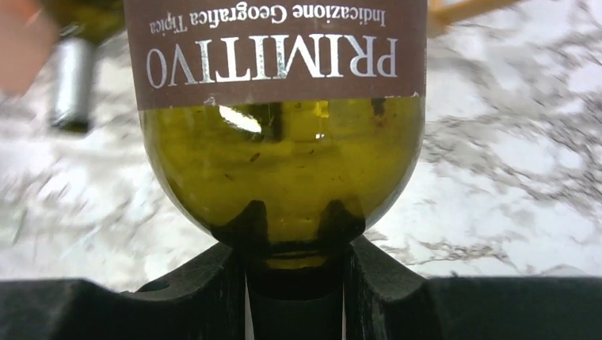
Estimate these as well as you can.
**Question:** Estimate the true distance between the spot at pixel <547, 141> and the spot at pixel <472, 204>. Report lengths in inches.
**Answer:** 4.8 inches.

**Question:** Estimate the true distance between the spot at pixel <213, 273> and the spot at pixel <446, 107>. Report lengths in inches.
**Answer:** 15.6 inches.

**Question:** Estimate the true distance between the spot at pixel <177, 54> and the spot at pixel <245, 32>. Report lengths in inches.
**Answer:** 0.7 inches.

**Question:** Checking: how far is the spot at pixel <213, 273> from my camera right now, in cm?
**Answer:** 8.2 centimetres.

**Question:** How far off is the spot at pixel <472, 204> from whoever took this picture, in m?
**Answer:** 0.398 metres.

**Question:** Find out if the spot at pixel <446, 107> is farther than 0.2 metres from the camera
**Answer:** Yes.

